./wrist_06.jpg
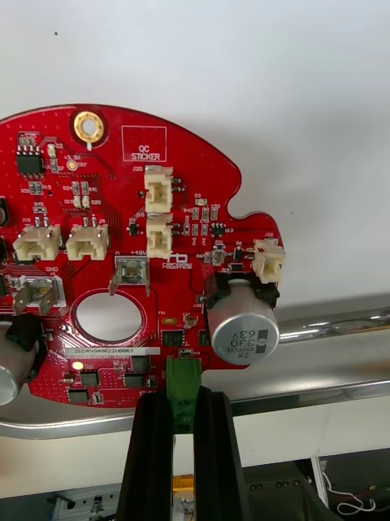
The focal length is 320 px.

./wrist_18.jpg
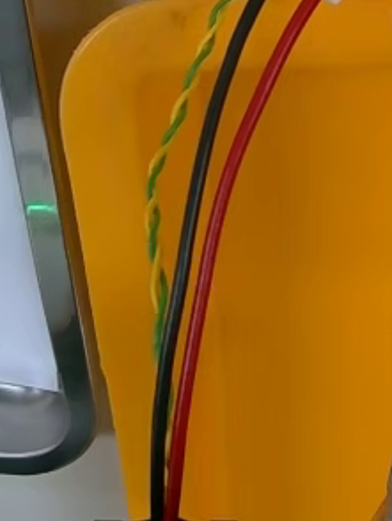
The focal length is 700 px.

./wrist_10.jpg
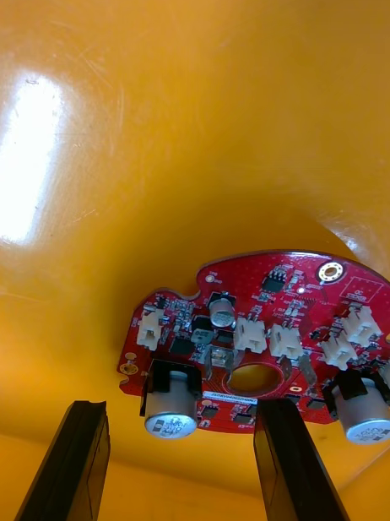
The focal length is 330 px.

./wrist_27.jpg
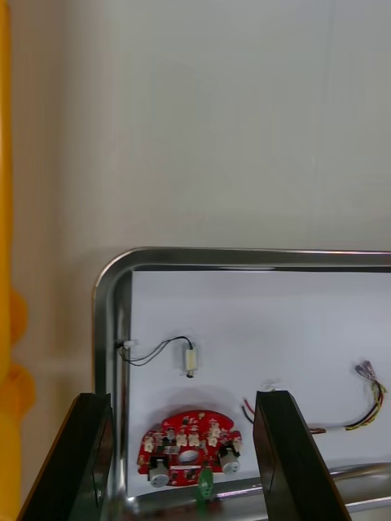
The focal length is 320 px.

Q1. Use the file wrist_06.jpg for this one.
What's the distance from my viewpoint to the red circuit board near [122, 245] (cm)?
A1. 8.7 centimeters, roughly.

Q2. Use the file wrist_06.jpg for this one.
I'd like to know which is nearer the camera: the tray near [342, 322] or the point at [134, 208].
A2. The point at [134, 208], by the look of it.

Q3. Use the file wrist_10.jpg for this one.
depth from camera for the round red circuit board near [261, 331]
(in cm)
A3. Estimated at 9.5 centimeters.

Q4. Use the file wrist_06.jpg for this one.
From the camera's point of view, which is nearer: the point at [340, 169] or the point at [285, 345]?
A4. Pretty sure it's the point at [340, 169].

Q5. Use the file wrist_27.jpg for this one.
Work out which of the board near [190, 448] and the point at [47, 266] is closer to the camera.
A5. The nearer one is the point at [47, 266].

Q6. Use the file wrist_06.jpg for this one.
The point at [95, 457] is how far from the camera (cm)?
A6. Close to 20.0 centimeters.

